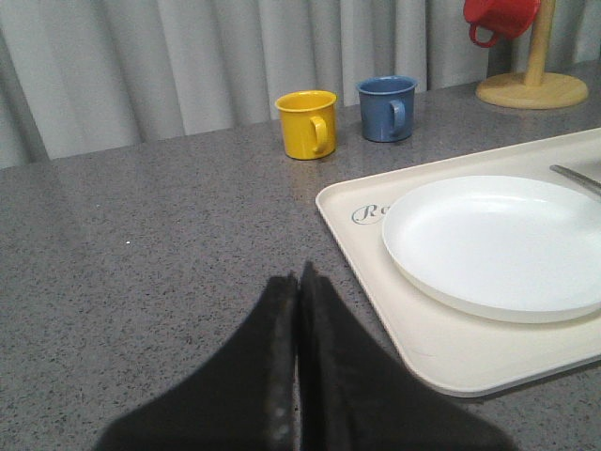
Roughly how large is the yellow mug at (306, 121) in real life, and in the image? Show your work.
True size ≈ 9.4 cm
Opposite edges: (306, 91), (306, 159)
Apparent size = 159 - 91 = 68 px
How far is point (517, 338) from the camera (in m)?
0.301
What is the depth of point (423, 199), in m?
0.446
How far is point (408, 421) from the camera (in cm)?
6.2
